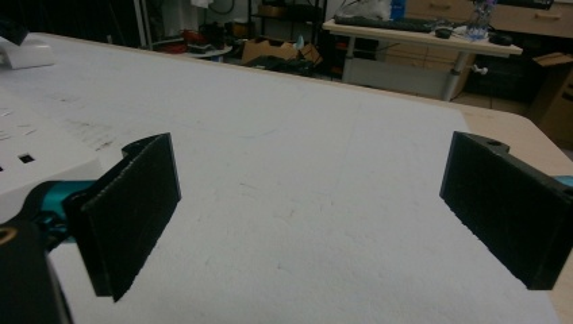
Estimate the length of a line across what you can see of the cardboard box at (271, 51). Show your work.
Physical size: about 65.2 cm
Endpoints: (243, 51), (316, 51)
Size in the image = 316 - 243 = 73 px
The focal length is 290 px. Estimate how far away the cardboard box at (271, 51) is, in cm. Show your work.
Distance from the camera = focal length * physical size / size in the image = 290 * 65.2 / 73 = 259.0 cm
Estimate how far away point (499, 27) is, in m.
1.99
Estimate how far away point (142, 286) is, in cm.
14.0
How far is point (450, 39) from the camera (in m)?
1.19
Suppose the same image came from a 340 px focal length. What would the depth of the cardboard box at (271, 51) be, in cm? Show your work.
Distance from the camera = focal length * physical size / size in the image = 340 * 65.2 / 73 = 303.7 cm
